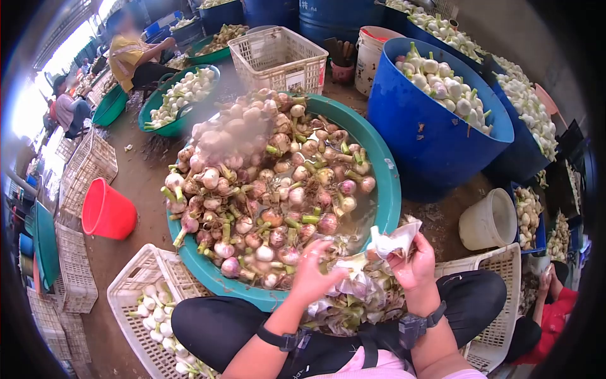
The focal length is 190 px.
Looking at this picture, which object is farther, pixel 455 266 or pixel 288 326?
pixel 455 266

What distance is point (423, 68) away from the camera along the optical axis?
0.554 metres

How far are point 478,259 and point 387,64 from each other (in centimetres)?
63.1

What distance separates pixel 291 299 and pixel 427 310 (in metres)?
0.243

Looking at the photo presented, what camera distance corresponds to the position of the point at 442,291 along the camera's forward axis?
33.3cm

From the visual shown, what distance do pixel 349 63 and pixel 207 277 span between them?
1255 mm

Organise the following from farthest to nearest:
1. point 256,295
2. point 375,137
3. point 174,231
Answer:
point 375,137, point 174,231, point 256,295

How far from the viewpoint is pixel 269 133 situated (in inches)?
22.94

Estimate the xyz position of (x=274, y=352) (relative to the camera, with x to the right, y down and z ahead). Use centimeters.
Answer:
(-4.3, 27.0, 24.0)

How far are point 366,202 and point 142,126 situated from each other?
1155mm

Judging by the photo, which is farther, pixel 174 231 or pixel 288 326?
pixel 174 231

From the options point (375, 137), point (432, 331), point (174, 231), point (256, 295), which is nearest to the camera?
point (432, 331)

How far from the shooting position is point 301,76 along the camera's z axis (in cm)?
76.6

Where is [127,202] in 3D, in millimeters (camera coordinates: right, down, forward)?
(-829, 52, 657)

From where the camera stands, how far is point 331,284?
12.42 inches

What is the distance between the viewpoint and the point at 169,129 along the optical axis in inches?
30.70

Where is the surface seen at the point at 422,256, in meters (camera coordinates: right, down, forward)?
(0.207, 0.109, 0.266)

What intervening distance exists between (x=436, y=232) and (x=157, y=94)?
1.733 meters

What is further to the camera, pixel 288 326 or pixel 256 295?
pixel 256 295

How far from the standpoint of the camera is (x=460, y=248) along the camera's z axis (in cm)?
64.5

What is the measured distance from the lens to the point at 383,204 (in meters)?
0.550

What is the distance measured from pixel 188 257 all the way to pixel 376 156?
671 mm

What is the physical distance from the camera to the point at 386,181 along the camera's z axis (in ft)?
1.869
